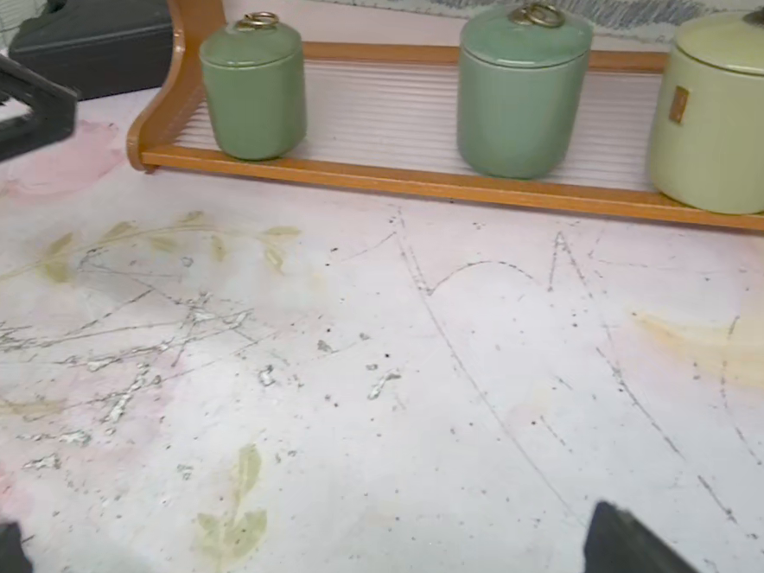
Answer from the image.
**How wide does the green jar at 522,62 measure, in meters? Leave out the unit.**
0.074

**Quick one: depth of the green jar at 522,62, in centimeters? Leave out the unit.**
34.8

